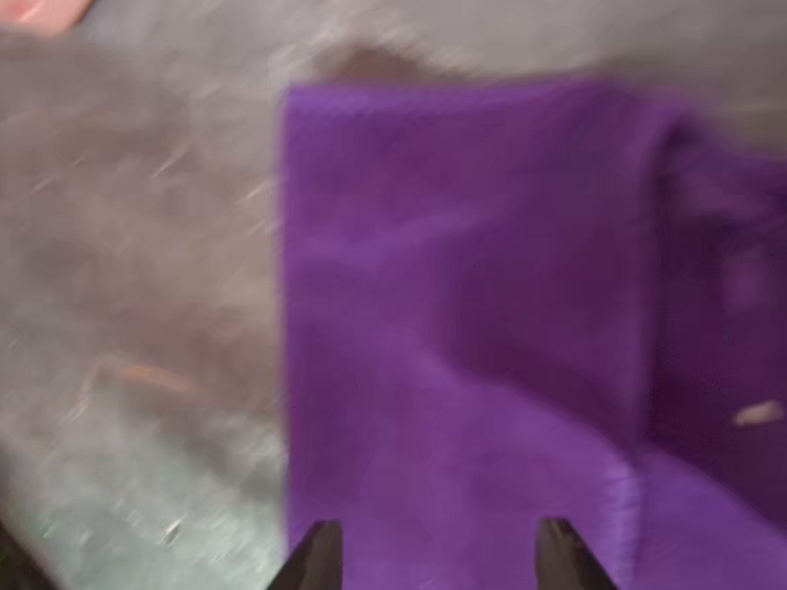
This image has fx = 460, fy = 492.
1.1 in forward along the gripper axis — would that still leave it short of the cloth located at column 459, row 326?
=> yes
Shift the hand to face the cloth located at column 459, row 326: how much over and up or down, in inches? Positive means right and down.
=> (0.3, -0.7)
